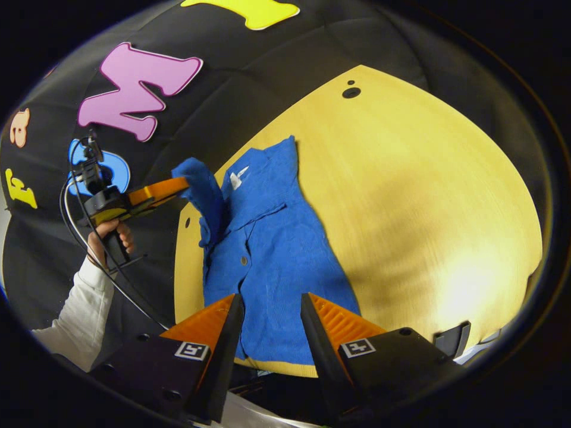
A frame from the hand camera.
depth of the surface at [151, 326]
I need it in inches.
approximately 32.5 in

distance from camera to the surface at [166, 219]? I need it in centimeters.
approximately 93.0 cm

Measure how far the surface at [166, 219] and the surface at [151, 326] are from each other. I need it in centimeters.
approximately 85.9 cm

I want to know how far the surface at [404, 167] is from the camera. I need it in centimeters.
approximately 25.5 cm

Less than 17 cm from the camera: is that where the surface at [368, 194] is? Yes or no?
no

